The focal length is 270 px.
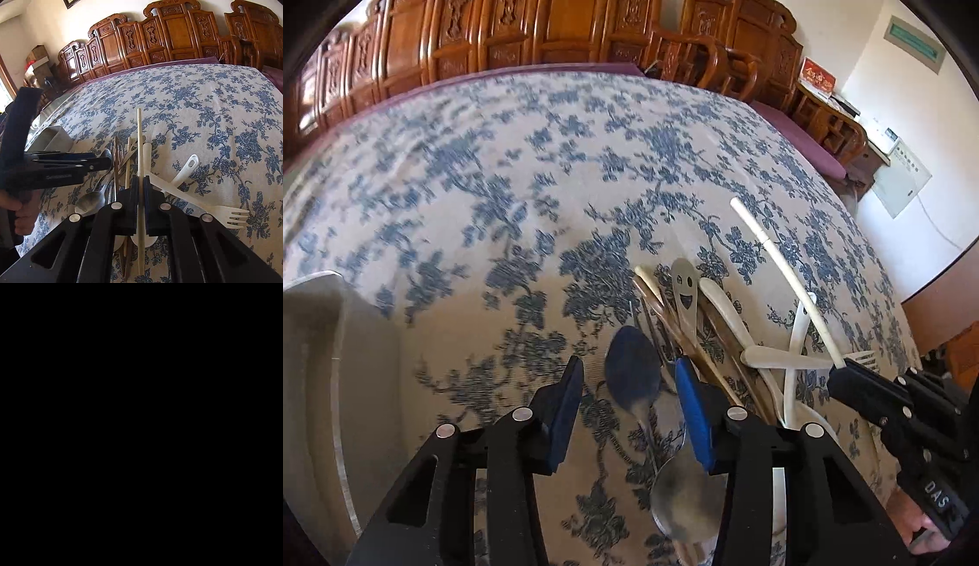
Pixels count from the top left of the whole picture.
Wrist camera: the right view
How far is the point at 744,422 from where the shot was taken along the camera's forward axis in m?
0.07

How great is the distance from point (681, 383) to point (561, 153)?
0.22 metres

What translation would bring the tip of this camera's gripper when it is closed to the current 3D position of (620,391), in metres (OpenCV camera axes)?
(-0.005, 0.014, 0.001)

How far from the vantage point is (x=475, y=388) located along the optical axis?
11.6 centimetres

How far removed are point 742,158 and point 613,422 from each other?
13.04 inches

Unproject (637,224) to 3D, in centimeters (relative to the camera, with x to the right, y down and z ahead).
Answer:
(0.5, -5.2, 19.0)

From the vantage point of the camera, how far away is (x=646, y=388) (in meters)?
0.14

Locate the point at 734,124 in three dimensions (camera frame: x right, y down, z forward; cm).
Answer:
(17.6, -29.3, 36.2)

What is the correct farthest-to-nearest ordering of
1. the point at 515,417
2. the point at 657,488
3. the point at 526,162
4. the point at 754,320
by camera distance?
the point at 526,162
the point at 754,320
the point at 657,488
the point at 515,417

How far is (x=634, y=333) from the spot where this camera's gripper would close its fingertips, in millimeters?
23

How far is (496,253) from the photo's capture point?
0.508ft

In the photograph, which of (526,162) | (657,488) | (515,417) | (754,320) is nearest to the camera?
(515,417)

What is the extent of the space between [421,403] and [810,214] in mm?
407

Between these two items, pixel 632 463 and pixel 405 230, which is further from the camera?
pixel 405 230

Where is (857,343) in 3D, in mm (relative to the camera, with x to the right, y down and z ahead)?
(219, 45, 186)

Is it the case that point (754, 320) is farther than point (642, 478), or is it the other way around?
point (754, 320)

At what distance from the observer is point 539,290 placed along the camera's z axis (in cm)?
15.0

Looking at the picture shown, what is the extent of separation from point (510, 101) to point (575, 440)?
0.40 metres

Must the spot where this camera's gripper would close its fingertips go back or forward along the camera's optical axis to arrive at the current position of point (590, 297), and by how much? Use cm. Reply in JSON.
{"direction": "forward", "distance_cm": 2.3}

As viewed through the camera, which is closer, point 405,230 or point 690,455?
point 690,455

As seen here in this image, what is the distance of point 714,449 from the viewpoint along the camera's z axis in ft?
0.21

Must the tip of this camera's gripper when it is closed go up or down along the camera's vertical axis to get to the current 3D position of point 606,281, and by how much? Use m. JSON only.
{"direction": "up", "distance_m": 0.044}

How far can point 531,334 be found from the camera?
0.14m

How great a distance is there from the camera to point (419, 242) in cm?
14.6

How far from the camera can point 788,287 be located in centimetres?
19.5

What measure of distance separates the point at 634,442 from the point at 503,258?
0.13 m
